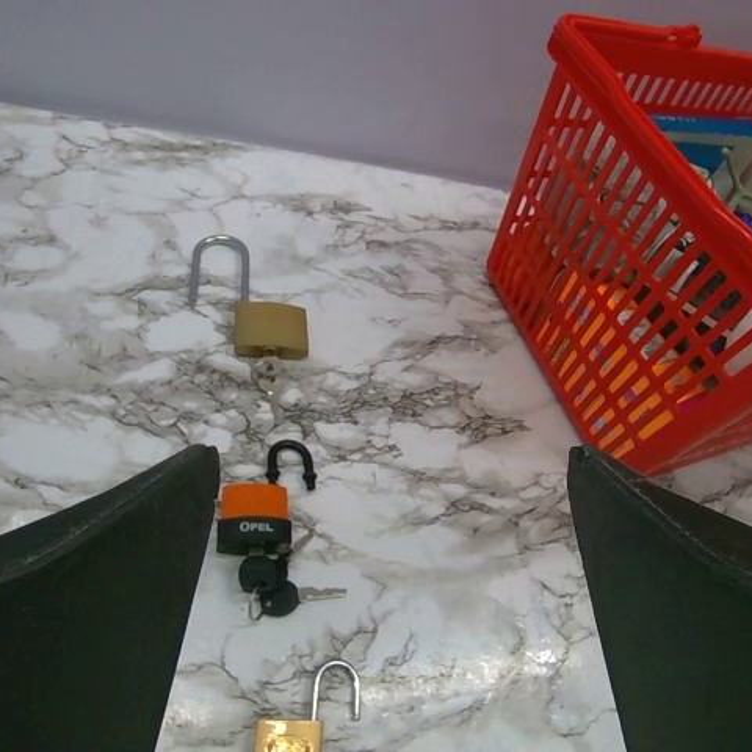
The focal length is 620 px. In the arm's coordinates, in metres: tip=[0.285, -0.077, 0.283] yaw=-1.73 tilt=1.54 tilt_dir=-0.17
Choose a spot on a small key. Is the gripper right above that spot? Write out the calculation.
Small key: pixel (282, 602)
Spot straight below the gripper: (264, 690)
Gap right in the picture: about 0.003 m
Gap up in the picture: about 0.049 m
Picture right, in the arm's axes = (cos(yaw), sin(yaw)) = (cos(-1.73), sin(-1.73)) = (-0.159, -0.987)
Picture up, in the arm's axes = (-sin(yaw), cos(yaw)) = (0.987, -0.159)
Move = gap right * picture right + gap up * picture up = 0.003 * (-0.159, -0.987) + 0.049 * (0.987, -0.159) = (0.048, -0.011) m
Goal = tip + move = (0.285, -0.077) + (0.048, -0.011) = (0.333, -0.088) m
Distance to move = sqrt(0.048^2 + (-0.011)^2) = 0.049 m
Lined up (within 0.02 m)? 0.049 >= 0.02, so no
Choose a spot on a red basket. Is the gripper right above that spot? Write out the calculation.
Red basket: pixel (630, 359)
Spot straight below the gripper: (264, 690)
Gap right in the picture: about 0.221 m
Gap up in the picture: about 0.213 m
Picture right, in the arm's axes = (cos(yaw), sin(yaw)) = (cos(-1.73), sin(-1.73)) = (-0.159, -0.987)
Picture up, in the arm's axes = (-sin(yaw), cos(yaw)) = (0.987, -0.159)
Move = gap right * picture right + gap up * picture up = 0.221 * (-0.159, -0.987) + 0.213 * (0.987, -0.159) = (0.175, -0.252) m
Goal = tip + move = (0.285, -0.077) + (0.175, -0.252) = (0.460, -0.329) m
Distance to move = sqrt(0.175^2 + (-0.252)^2) = 0.307 m
Lined up (within 0.02 m)? 0.307 >= 0.02, so no
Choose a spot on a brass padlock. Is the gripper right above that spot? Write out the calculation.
Brass padlock: pixel (265, 328)
Spot straight below the gripper: (264, 690)
Gap right in the picture: about -0.039 m
Gap up in the picture: about 0.254 m
Picture right, in the arm's axes = (cos(yaw), sin(yaw)) = (cos(-1.73), sin(-1.73)) = (-0.159, -0.987)
Picture up, in the arm's axes = (-sin(yaw), cos(yaw)) = (0.987, -0.159)
Move = gap right * picture right + gap up * picture up = -0.039 * (-0.159, -0.987) + 0.254 * (0.987, -0.159) = (0.257, -0.002) m
Goal = tip + move = (0.285, -0.077) + (0.257, -0.002) = (0.542, -0.079) m
Distance to move = sqrt(0.257^2 + (-0.002)^2) = 0.257 m
Lined up (within 0.02 m)? 0.257 >= 0.02, so no
